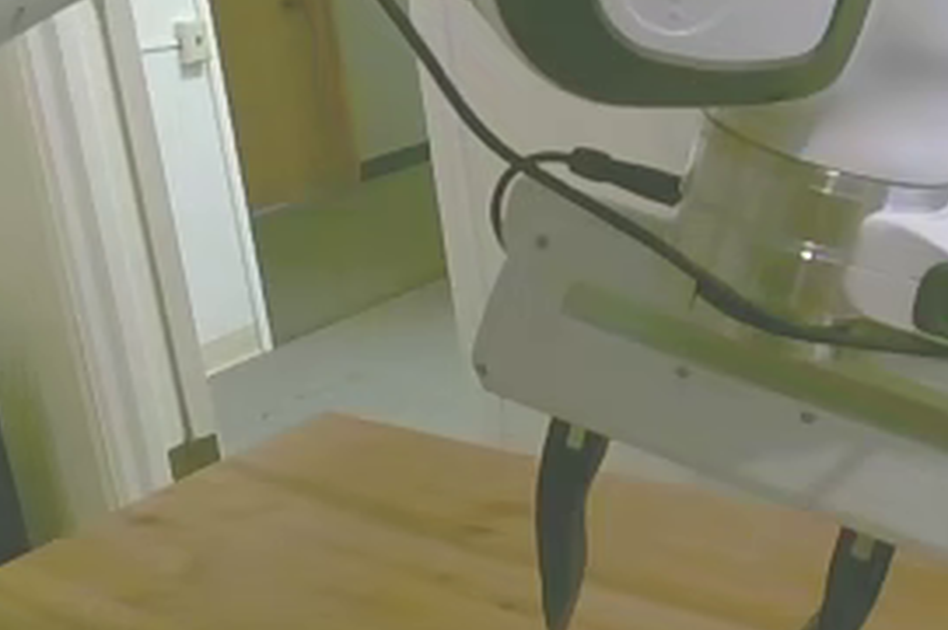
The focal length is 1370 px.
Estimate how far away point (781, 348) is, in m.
0.46
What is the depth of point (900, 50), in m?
0.40
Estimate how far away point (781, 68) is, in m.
0.38
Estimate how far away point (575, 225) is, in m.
0.48
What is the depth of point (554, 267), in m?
0.48
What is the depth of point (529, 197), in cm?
49.5
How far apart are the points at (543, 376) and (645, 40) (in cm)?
16.6
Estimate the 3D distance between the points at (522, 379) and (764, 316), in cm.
9.8
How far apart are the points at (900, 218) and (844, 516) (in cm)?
11.1
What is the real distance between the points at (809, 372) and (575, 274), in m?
0.09
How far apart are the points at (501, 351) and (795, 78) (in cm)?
16.7
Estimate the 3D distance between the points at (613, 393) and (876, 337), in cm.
9.7
